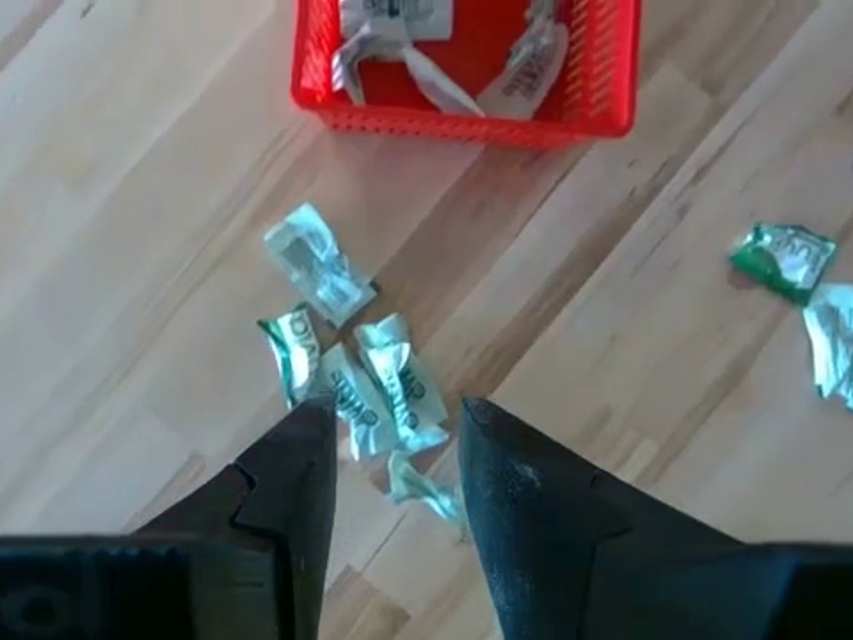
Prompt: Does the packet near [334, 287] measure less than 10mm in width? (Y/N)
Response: N.

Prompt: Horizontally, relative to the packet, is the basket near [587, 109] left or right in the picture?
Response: Right.

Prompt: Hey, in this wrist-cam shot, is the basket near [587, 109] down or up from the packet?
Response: Up.

